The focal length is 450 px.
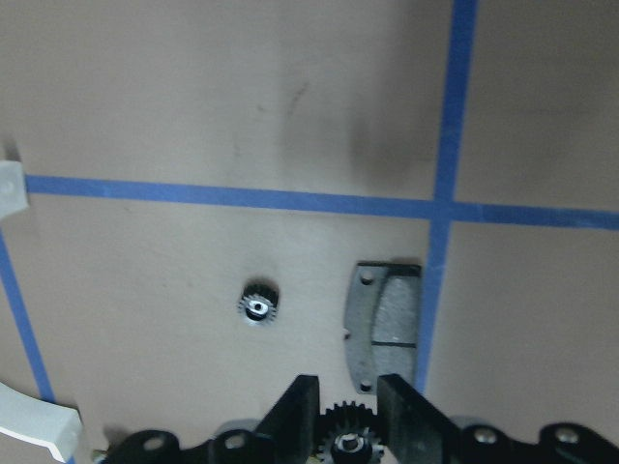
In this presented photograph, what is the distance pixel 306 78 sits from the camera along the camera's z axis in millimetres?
201

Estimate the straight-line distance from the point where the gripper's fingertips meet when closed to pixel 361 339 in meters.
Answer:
0.095

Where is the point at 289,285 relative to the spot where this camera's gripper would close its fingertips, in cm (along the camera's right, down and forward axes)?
(-2.5, -2.9, 8.8)

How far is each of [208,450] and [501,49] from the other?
185mm

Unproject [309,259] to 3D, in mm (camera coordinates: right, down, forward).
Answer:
(-1, 14, 240)

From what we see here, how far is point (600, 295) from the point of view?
0.770 ft

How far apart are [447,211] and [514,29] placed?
0.084m

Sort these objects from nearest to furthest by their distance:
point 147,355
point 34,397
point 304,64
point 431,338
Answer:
1. point 304,64
2. point 431,338
3. point 147,355
4. point 34,397

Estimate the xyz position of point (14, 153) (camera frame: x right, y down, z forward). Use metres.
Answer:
(-0.152, -0.041, 0.228)

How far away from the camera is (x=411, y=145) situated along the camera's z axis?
0.686 feet

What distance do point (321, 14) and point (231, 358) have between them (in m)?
0.197

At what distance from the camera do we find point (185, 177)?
8.90 inches

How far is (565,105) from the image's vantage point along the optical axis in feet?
0.643

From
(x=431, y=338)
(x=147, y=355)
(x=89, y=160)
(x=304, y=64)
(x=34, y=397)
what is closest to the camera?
(x=304, y=64)

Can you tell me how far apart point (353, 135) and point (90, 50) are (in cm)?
12.6

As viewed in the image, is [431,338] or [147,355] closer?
[431,338]

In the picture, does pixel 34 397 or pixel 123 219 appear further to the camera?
pixel 34 397

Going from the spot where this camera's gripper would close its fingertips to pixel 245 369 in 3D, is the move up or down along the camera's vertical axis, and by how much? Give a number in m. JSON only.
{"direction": "down", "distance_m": 0.027}

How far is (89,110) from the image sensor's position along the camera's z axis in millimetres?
215

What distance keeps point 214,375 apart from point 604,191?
0.782 ft

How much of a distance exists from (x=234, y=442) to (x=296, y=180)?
0.139 m

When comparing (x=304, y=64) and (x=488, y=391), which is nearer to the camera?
(x=304, y=64)

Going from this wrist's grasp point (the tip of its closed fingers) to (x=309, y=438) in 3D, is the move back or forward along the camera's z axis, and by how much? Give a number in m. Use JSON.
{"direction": "back", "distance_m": 0.049}

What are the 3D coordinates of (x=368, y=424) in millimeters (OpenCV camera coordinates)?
(16, 52, 123)

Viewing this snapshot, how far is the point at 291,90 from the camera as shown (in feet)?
0.667

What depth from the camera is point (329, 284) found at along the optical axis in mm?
246

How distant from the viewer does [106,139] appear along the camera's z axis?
0.221 m
